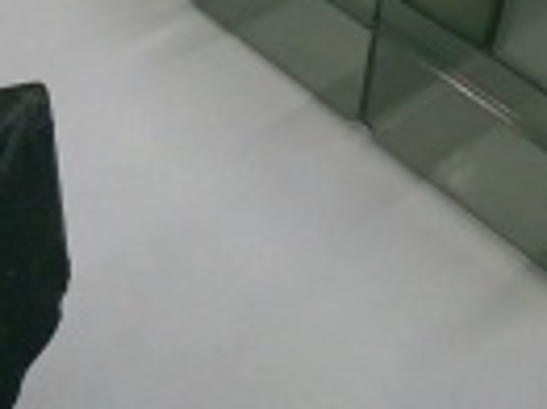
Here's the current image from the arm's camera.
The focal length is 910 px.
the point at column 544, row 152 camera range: 167 millimeters.
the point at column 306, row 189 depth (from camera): 197 millimeters.
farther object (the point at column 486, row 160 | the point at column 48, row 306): The point at column 486, row 160.
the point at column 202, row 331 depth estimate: 172 millimeters.
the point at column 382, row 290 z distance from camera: 181 millimeters.
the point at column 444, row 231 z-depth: 191 millimeters.
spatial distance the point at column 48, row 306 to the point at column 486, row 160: 108 millimeters.
